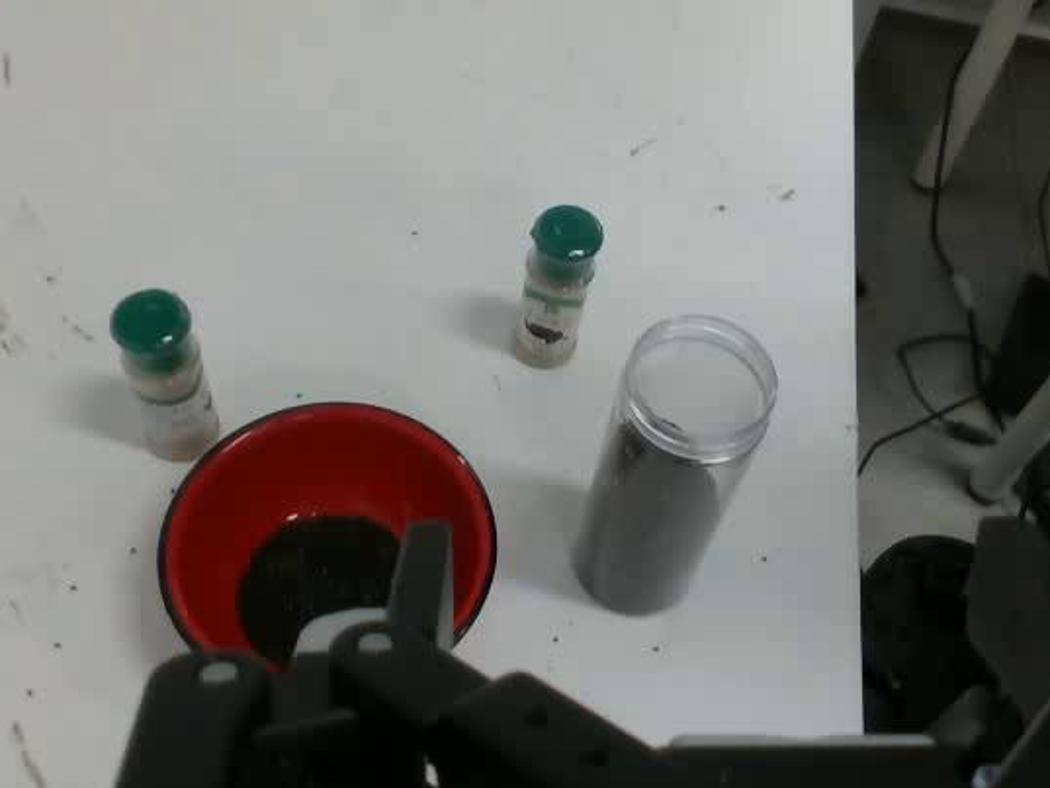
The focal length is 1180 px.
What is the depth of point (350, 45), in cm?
81.8
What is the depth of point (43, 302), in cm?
68.6
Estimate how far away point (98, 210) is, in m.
0.725
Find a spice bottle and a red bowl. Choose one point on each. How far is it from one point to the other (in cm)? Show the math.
Spice bottle: at (161, 362), depth ≈ 56.7 cm
Red bowl: at (345, 460), depth ≈ 61.0 cm
Difference in the image plane ≈ 9.4 cm
Depth difference = 61.0 - 56.7 = 4.3 cm
Distance = √(difference in the image plane² + depth difference²) = √(9.4² + 4.3²) = 10.3 cm
